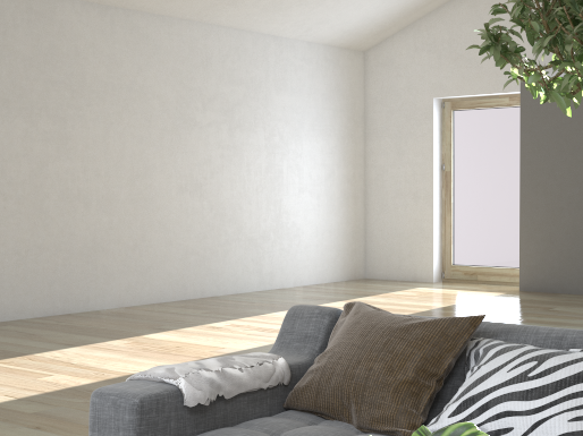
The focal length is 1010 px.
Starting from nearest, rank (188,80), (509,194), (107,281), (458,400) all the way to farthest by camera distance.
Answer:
1. (458,400)
2. (107,281)
3. (188,80)
4. (509,194)

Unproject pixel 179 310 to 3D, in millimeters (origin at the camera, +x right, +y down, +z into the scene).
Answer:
(-1004, 840, 9117)

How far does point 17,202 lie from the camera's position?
8.58 meters

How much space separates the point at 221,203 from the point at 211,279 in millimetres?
789

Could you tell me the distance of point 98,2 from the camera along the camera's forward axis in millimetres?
9180

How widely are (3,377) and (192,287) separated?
14.0 feet

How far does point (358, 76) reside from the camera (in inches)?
480

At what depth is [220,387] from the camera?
9.23 feet

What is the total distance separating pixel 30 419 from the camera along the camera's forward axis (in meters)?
4.79

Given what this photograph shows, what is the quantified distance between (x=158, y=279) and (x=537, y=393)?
24.8 ft

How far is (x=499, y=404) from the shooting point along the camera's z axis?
8.12 ft

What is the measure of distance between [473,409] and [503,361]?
0.52 ft

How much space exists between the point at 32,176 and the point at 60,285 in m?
0.99

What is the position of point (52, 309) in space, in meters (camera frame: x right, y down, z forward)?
(-2.07, 0.80, 8.85)

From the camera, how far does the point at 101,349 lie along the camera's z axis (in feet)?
22.7

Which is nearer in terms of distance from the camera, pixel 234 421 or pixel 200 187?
pixel 234 421

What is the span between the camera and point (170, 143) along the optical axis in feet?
32.4

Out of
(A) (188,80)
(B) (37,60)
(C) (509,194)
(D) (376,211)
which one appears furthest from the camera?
(D) (376,211)

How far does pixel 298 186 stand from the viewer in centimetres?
1135

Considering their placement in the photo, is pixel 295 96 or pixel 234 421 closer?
pixel 234 421

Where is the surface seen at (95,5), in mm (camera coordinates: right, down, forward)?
(-1749, -1909, 9181)

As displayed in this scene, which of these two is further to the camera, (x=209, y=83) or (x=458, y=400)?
(x=209, y=83)

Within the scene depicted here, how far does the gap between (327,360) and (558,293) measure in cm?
782
